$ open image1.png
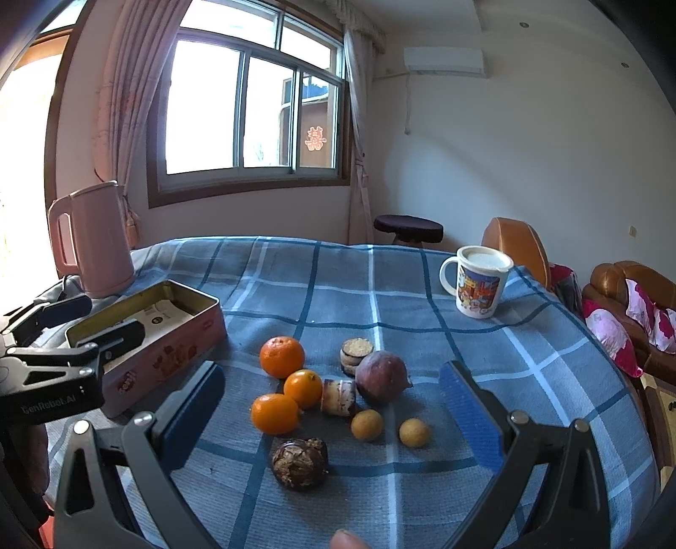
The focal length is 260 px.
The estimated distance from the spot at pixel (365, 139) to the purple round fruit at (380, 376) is 259 centimeters.
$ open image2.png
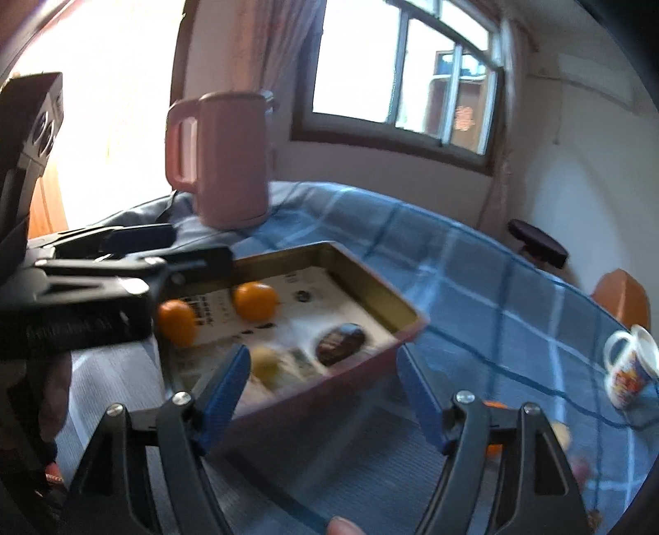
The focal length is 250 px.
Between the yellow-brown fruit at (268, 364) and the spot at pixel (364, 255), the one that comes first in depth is the yellow-brown fruit at (268, 364).
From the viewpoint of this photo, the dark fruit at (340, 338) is 19 centimeters away.
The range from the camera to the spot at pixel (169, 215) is 37 centimeters.
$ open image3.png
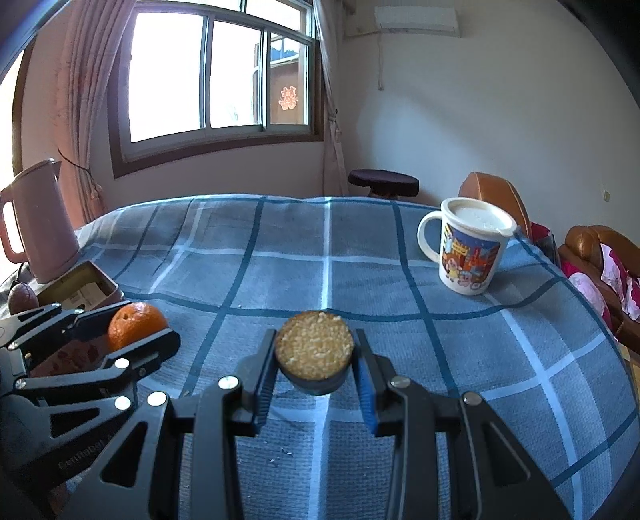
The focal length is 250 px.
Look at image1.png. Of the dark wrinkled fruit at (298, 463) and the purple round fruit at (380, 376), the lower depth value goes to the dark wrinkled fruit.
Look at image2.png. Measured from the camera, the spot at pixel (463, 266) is 33 centimeters away.
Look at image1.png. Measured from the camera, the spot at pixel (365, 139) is 225 centimeters away.
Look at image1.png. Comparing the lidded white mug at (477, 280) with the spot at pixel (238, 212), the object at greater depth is the spot at pixel (238, 212).
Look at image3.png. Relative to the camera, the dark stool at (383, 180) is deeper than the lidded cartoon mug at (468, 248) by 157 centimeters.
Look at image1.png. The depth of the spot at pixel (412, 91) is 195 centimeters.
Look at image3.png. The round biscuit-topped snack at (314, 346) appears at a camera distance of 10 centimeters.
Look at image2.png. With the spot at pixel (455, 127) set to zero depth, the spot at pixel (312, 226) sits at -109 centimeters.
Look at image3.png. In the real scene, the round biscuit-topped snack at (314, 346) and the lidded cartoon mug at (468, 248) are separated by 22 centimeters, point to point.
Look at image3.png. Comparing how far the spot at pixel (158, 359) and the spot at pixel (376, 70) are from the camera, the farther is the spot at pixel (376, 70).
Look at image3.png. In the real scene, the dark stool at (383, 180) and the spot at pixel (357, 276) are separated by 176 centimeters, point to point.
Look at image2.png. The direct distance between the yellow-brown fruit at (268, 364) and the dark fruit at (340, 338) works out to 6 centimeters.
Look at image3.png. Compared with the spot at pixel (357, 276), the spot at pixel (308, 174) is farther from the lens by 184 centimeters.
